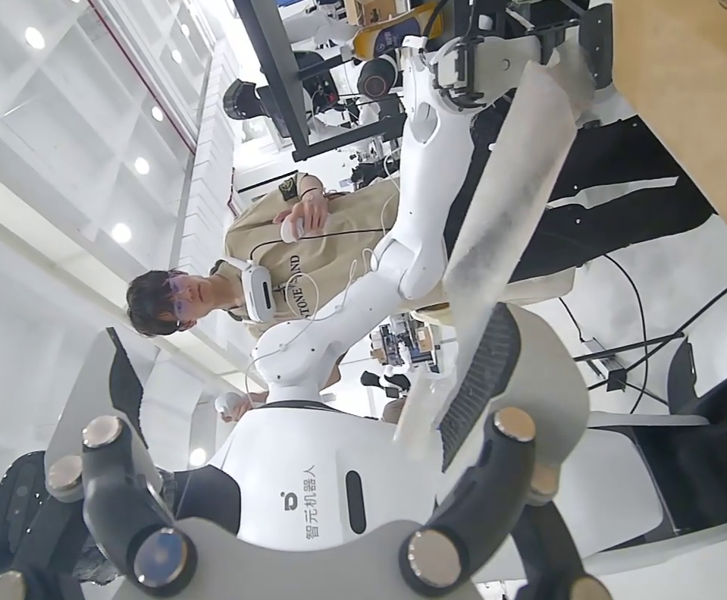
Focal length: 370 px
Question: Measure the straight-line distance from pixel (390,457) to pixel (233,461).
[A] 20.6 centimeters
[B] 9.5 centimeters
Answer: A

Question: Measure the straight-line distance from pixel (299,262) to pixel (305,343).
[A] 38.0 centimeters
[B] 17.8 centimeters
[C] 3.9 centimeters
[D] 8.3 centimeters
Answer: A

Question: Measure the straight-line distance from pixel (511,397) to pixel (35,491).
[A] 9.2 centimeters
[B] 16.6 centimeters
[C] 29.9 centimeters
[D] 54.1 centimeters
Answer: D

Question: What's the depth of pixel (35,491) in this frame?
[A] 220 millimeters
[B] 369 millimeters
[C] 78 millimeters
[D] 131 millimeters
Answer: B

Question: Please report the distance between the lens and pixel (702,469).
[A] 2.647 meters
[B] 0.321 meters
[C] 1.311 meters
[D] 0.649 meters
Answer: D

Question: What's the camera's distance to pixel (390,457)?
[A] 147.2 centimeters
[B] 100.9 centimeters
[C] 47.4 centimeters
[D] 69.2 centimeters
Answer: C

